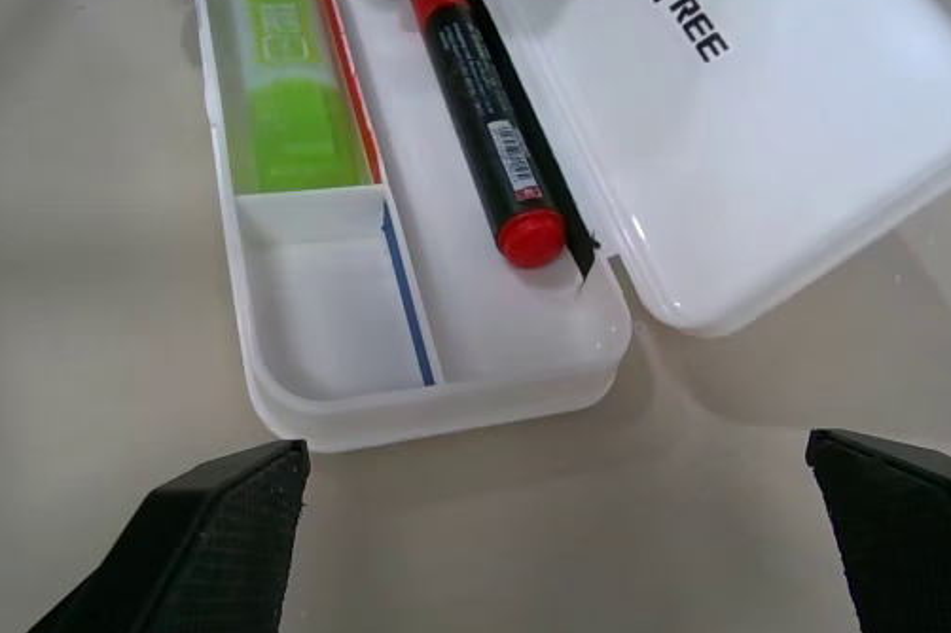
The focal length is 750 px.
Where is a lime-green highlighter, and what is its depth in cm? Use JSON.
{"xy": [305, 141], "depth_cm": 18.3}
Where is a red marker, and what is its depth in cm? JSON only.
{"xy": [523, 217], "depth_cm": 17.8}
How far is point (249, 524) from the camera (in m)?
0.080
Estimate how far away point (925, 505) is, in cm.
7.6
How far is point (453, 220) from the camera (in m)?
0.195
